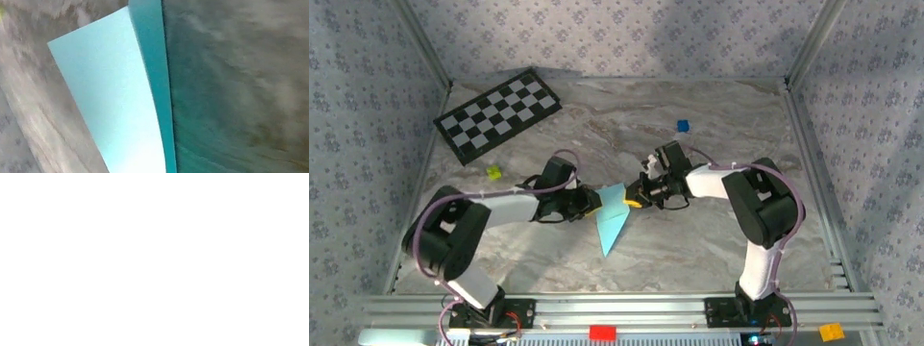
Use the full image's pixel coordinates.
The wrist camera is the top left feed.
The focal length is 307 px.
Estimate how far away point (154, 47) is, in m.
0.103
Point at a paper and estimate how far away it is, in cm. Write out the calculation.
Position in the image: (113, 96)
Opposite edges: (103, 18), (176, 170)
Span in pixels = √((176 − 103)² + (170 − 18)²) = 169 px
True span ≈ 6.9 cm
Depth = focal length × true span ÷ span in pixels = 307 × 6.9 ÷ 169 = 12.5 cm
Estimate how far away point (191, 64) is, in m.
0.095
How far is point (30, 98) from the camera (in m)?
0.369
